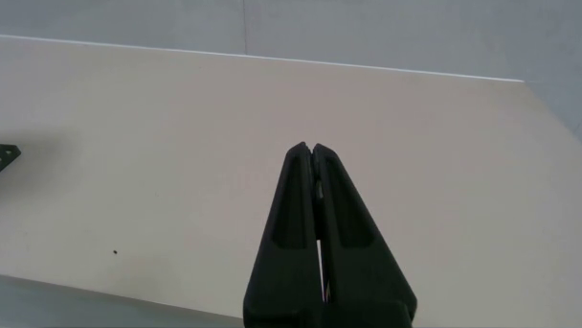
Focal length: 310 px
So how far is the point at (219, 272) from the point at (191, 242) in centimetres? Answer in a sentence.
A straight line from the point at (219, 272) to the point at (191, 242) would be 5.2 cm long.

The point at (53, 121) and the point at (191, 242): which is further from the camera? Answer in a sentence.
Of the point at (53, 121) and the point at (191, 242), the one with the larger depth is the point at (53, 121).

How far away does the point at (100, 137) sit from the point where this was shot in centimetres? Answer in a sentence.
Along the camera's viewing axis, the point at (100, 137) is 45.7 cm out.

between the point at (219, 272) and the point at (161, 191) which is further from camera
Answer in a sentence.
In terms of distance to the camera, between the point at (219, 272) and the point at (161, 191) the larger belongs to the point at (161, 191).

